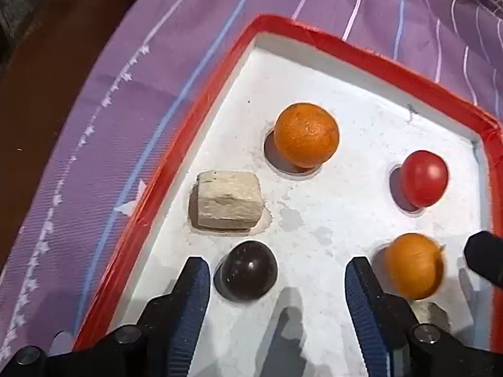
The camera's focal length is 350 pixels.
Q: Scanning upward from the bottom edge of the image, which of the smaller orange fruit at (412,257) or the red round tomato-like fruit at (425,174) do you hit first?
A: the smaller orange fruit
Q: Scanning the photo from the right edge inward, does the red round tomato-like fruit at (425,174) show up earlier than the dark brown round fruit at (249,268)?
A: yes
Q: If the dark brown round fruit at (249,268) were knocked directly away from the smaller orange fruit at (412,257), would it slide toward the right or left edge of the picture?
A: left
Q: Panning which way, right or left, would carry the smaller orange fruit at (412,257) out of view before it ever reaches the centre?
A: left
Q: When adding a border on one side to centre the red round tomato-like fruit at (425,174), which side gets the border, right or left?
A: right
